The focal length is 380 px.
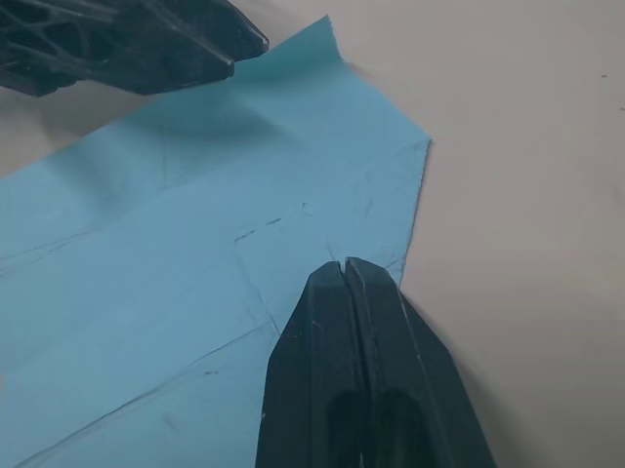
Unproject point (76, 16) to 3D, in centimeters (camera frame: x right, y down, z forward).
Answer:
(-5.7, -5.2, 9.1)

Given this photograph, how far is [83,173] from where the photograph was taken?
12.3 cm

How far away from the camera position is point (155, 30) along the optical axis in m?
0.09

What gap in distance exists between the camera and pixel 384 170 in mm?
111

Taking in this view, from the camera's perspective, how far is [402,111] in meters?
0.12

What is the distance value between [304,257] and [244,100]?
60mm

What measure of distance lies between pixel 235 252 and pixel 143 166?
0.05 metres

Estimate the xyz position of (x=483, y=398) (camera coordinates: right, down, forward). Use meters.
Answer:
(0.038, 0.037, 0.085)

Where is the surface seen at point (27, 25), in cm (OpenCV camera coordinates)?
(-7.1, -5.1, 9.5)

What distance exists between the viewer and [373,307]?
0.07m

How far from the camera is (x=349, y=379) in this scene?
6.0cm

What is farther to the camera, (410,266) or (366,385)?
(410,266)

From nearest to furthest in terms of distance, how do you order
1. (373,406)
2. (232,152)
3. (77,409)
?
1. (373,406)
2. (77,409)
3. (232,152)

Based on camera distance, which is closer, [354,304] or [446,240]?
[354,304]

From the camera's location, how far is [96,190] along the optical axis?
120 millimetres

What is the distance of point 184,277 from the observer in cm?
10.3

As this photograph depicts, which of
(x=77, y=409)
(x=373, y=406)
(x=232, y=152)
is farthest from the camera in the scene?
(x=232, y=152)

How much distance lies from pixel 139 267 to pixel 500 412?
0.318 ft

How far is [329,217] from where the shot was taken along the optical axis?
0.11m

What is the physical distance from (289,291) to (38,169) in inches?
3.88

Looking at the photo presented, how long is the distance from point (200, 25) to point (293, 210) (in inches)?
2.08

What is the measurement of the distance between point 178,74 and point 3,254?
0.08 meters

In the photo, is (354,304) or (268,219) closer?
(354,304)
